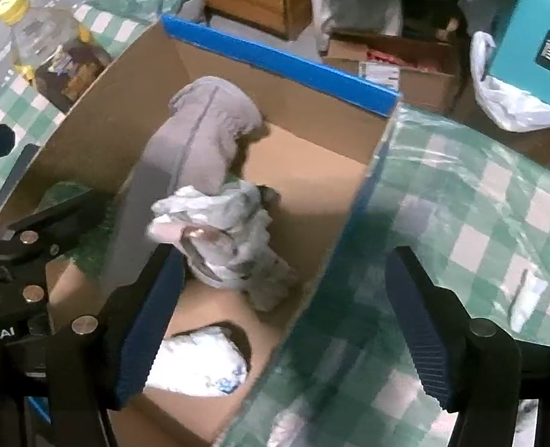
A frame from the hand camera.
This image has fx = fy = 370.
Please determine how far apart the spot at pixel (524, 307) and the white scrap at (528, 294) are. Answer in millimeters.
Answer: approx 12 millimeters
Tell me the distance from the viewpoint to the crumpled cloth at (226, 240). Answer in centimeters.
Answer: It's about 21.8 centimeters away.
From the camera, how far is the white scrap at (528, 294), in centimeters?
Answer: Roughly 26.5 centimeters from the viewpoint.
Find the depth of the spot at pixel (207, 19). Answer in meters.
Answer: That's 0.900 meters.
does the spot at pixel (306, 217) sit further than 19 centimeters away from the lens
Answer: Yes.
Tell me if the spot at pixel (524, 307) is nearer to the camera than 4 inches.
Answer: No.
